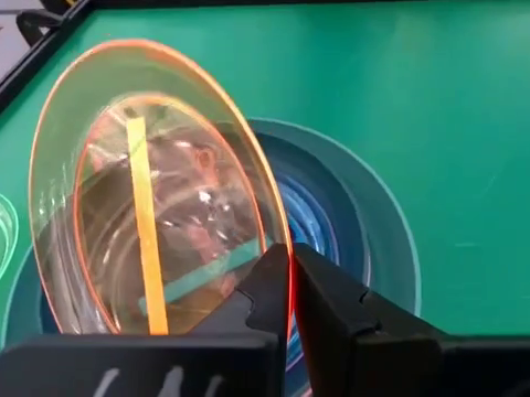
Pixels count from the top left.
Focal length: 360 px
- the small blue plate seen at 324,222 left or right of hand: right
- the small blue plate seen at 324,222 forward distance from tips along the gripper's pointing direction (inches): 4.0
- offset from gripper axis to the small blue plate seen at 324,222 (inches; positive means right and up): [1.2, -1.2]
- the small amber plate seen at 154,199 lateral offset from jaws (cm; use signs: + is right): -4.8
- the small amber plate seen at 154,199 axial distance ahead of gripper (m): 0.028
